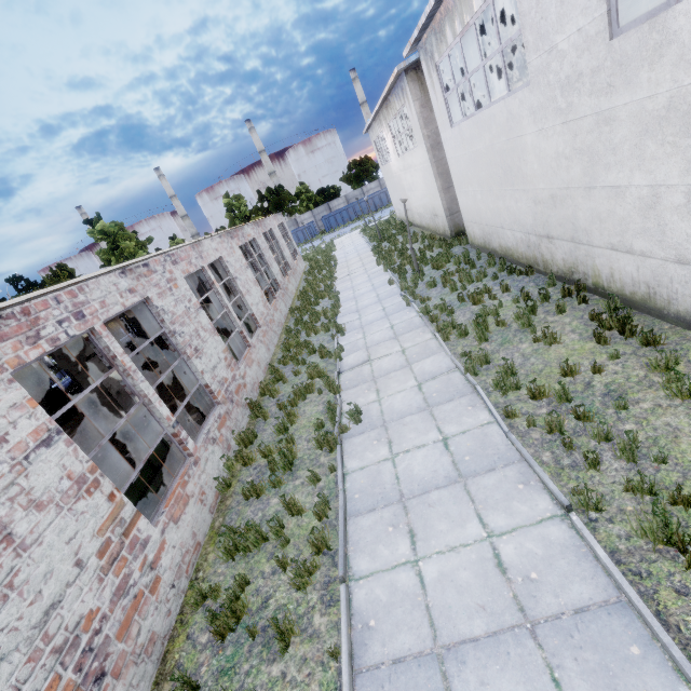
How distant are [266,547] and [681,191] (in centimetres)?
880

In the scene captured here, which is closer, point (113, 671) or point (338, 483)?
point (113, 671)

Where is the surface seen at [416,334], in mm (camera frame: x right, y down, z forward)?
(2162, -347, 10562)

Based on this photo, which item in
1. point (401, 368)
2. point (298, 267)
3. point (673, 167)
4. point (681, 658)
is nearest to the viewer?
point (681, 658)

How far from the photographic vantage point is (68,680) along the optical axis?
382 centimetres

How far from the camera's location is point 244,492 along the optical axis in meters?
7.11

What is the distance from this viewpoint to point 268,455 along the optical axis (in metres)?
7.64

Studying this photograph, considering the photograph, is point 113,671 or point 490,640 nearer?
point 490,640

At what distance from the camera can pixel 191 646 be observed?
4.89 metres

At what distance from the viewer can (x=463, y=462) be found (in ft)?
18.8

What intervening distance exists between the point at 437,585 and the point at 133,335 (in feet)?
88.7

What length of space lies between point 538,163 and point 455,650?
32.5 feet

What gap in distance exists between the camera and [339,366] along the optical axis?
10.8 m

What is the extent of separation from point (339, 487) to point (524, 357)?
476 centimetres

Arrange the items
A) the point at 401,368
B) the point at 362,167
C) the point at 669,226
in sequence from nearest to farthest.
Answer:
the point at 669,226, the point at 401,368, the point at 362,167

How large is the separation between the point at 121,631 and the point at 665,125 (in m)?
10.5

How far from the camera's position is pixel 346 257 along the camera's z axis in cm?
2712

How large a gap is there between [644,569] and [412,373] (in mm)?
5558

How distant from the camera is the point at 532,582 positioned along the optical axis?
3928 millimetres

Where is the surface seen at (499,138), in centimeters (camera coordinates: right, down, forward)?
(441, -593, 991)

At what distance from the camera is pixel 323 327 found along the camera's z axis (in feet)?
45.4

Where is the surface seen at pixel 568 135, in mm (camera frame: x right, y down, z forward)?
(4673, -4402, 7242)

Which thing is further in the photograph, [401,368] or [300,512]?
[401,368]
